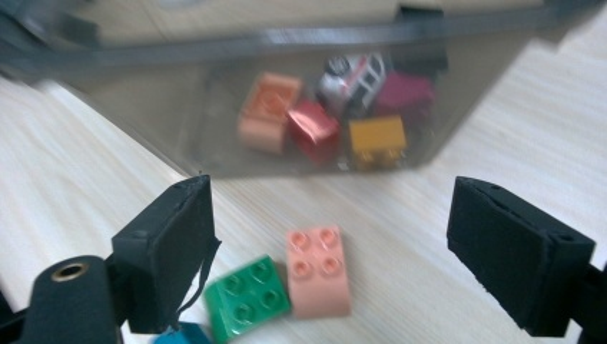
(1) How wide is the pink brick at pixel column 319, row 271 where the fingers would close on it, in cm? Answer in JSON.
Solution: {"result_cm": 3}
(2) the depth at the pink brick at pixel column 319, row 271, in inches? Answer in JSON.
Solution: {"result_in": 7}
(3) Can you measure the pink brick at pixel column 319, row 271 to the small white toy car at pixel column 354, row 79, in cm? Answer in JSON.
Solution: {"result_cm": 10}
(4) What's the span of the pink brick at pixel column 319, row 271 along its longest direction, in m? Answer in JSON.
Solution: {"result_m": 0.05}
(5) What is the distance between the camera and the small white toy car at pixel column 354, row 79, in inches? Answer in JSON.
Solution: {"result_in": 5}
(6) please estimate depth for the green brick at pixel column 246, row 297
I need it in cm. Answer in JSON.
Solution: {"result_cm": 17}
